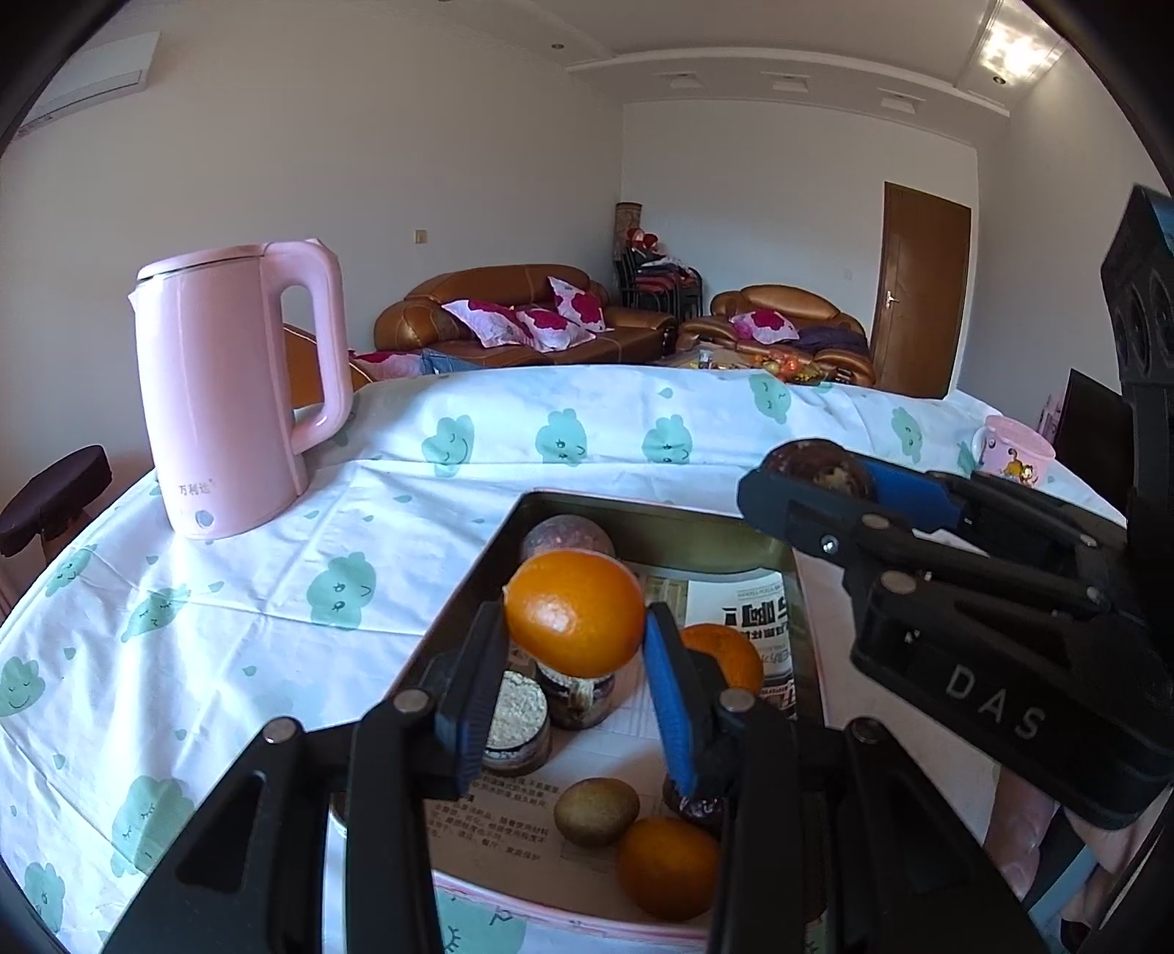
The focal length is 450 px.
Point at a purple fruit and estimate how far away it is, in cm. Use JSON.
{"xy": [567, 534], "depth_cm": 21.4}
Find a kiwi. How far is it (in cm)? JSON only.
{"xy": [596, 812], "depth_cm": 11.9}
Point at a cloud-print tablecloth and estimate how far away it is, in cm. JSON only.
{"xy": [257, 624], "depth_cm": 20.3}
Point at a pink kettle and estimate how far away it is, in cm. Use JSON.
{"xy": [235, 390], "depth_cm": 25.2}
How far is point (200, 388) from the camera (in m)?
0.232
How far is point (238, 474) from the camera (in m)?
0.269
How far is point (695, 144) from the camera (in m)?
3.165
